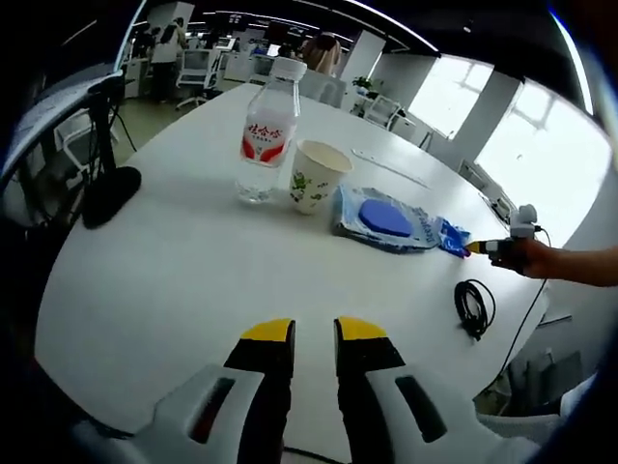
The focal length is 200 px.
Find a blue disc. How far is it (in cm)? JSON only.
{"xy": [381, 217], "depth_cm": 31.0}
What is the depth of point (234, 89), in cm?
63.7
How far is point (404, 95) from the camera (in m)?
3.781
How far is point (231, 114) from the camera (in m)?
0.430
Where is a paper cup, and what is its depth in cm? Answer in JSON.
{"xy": [317, 174], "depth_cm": 22.1}
